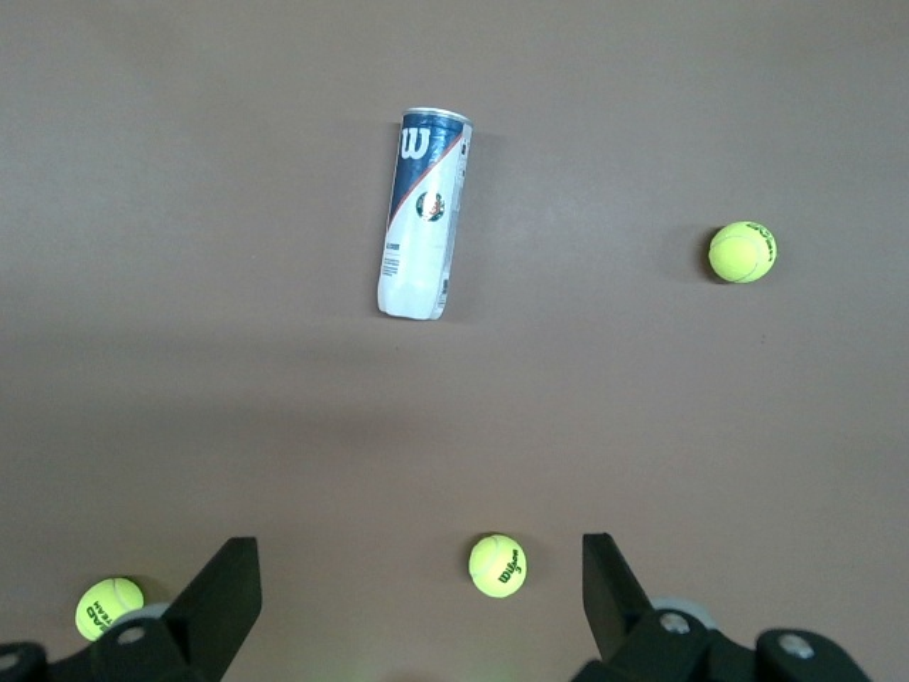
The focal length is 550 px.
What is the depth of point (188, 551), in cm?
67.1
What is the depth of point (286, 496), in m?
0.664
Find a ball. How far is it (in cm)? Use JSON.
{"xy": [743, 247], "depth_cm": 57.6}
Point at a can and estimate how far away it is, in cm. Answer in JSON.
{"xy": [431, 169], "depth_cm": 54.8}
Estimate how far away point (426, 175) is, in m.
0.549
